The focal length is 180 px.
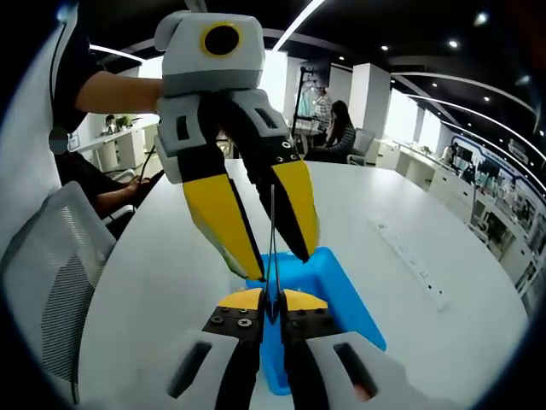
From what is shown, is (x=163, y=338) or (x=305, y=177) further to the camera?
(x=163, y=338)

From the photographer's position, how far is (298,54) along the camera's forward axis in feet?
9.857

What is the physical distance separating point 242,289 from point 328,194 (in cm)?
38.0

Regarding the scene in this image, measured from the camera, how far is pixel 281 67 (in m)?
3.200

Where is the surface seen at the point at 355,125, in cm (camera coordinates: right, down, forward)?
(187.8, -191.2, 356.1)

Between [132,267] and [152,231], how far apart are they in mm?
99

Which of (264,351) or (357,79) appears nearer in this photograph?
(264,351)

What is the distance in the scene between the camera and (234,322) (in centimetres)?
6.8

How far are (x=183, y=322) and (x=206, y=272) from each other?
0.293ft

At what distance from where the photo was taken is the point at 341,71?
10.714 feet

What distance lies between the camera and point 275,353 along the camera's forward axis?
154 millimetres

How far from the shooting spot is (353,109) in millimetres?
3496

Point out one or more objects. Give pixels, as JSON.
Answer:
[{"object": "tweezers", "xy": [273, 232]}]

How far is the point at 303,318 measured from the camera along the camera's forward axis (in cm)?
7.3

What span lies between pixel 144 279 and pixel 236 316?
0.233 m

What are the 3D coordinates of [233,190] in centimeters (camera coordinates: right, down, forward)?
(-1.9, -0.9, 8.2)

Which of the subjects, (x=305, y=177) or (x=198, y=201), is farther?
(x=305, y=177)

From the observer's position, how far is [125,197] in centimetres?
62.6
